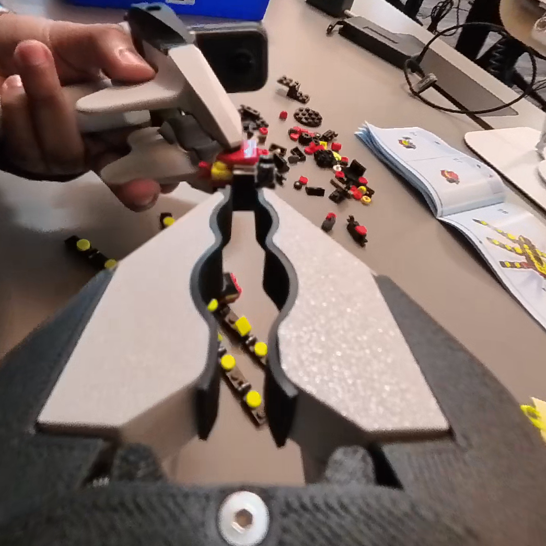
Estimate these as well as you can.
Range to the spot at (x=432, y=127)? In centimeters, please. 51.7 centimeters.
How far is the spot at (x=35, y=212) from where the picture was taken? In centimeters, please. 27.1 centimeters.
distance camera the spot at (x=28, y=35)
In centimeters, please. 19.8 centimeters.
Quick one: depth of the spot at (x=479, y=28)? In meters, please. 2.101 meters.
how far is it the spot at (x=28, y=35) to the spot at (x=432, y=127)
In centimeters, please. 45.8 centimeters.
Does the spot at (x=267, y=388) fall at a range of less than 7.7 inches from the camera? Yes.
